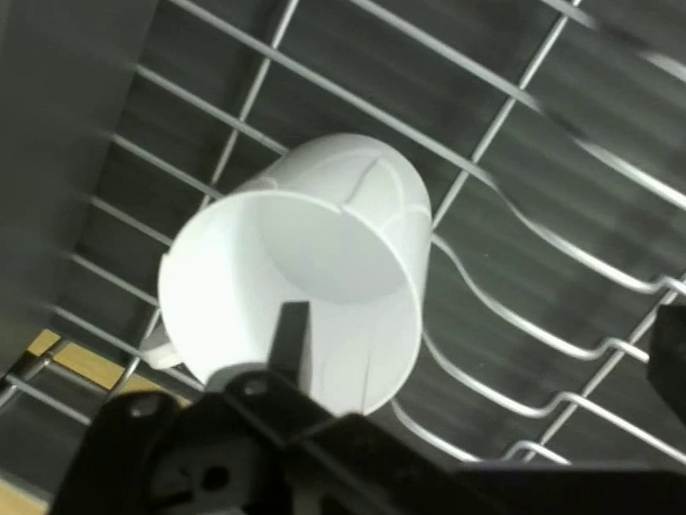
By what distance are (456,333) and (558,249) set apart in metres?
0.061

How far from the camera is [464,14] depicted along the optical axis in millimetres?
234

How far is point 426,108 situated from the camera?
25.1 cm

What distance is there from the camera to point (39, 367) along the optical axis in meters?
0.302

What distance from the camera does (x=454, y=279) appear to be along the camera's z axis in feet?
0.916

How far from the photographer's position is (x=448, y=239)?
27.1 cm

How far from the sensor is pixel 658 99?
0.773 feet

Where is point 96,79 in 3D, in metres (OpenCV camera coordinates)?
(-0.083, -0.060, 0.215)

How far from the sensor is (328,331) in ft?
0.814

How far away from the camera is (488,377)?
0.298m

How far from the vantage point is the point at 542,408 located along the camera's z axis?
29.7cm

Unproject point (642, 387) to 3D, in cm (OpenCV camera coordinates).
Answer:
(13.7, 5.9, 28.2)

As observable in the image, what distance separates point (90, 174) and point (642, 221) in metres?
0.230

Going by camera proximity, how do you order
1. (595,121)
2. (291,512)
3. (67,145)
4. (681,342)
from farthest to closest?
(595,121), (67,145), (681,342), (291,512)

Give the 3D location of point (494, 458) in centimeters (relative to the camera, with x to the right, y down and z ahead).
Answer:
(7.7, 10.1, 31.5)

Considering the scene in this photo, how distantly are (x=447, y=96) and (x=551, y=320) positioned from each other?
0.111 m

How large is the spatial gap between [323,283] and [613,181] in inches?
4.96

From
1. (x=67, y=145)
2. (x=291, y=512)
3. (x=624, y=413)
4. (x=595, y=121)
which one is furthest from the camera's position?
(x=624, y=413)

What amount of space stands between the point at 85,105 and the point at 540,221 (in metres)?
0.181

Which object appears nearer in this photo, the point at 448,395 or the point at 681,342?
the point at 681,342

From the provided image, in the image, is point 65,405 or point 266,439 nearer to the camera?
point 266,439

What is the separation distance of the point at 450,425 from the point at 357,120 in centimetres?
15.9
